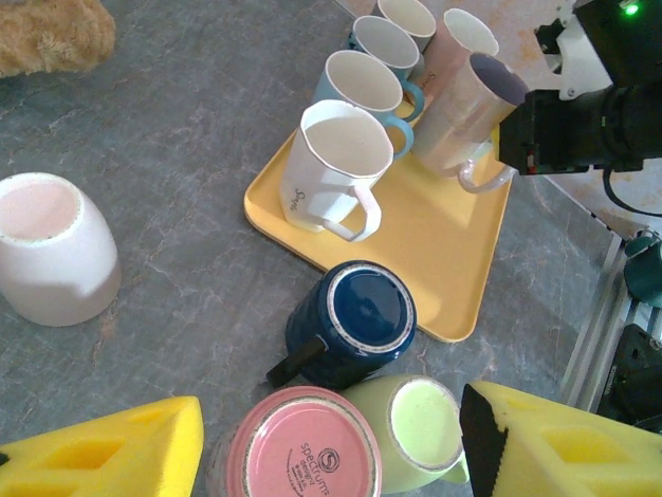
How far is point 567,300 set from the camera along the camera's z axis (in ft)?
1.681

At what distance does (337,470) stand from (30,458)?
18.7cm

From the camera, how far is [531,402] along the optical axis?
8.0cm

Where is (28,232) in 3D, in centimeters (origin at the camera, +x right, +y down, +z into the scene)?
(-17.6, -1.0, 23.7)

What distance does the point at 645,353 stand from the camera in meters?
0.502

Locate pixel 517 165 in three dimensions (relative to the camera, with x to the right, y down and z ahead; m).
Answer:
(0.163, -0.072, 0.363)

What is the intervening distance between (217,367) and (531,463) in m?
0.306

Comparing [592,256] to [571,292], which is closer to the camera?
[571,292]

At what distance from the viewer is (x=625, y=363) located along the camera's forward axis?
1.587 ft

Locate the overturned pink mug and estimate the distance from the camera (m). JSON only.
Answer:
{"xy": [289, 465], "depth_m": 0.215}

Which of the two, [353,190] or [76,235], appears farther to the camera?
[353,190]

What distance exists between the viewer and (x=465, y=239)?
1.635ft

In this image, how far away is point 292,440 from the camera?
22.0 cm

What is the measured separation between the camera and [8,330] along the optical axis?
0.297 m

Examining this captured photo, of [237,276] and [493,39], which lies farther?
[493,39]

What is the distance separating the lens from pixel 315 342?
297 millimetres

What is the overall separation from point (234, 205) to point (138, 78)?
0.187 meters

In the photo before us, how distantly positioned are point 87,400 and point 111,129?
0.259 metres
